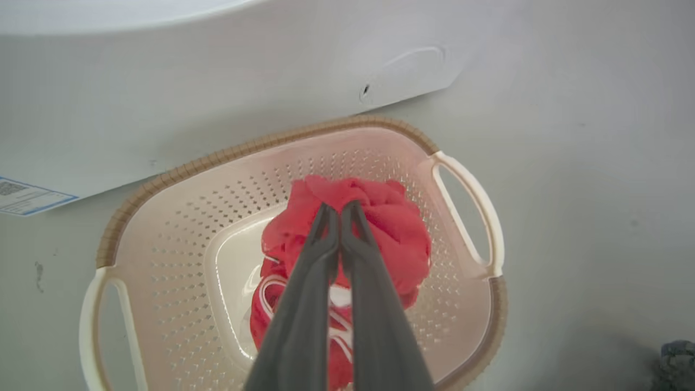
[INFO] farther-by the point at (271,205) vs the point at (441,265): 2.8 in
[INFO] the point at (132,149) observed depth: 10.8 in
[INFO] farther of the point at (337,88) and the point at (113,84): the point at (337,88)
